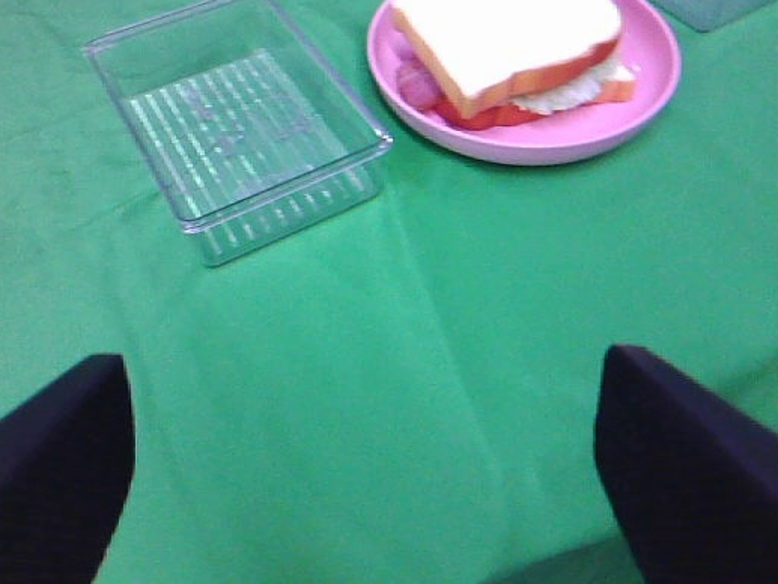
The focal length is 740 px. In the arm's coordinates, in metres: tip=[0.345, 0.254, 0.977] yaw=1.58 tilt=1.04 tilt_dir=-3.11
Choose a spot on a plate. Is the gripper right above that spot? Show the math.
Plate: at (572, 134)
Going straight down, the gripper lands: below the image
Gap right in the image ≈ 0.138 m
Gap up in the image ≈ 0.295 m
Image right, in the arm's axes = (cos(yaw), sin(yaw)) = (cos(1.58), sin(1.58)) = (-0.009, 1.000)
Image up, in the arm's axes = (-sin(yaw), cos(yaw)) = (-1.000, -0.009)
Move = gap right × image right + gap up × image up = 0.138 × (-0.009, 1.000) + 0.295 × (-1.000, -0.009) = (-0.296, 0.135) m
New position = tip + move = (0.345, 0.254) + (-0.296, 0.135) = (0.049, 0.389) m
Length of the move = √((-0.296)² + 0.135²) = 0.325 m
Lined up (within 0.02 m)? 0.325 ≥ 0.02, so no
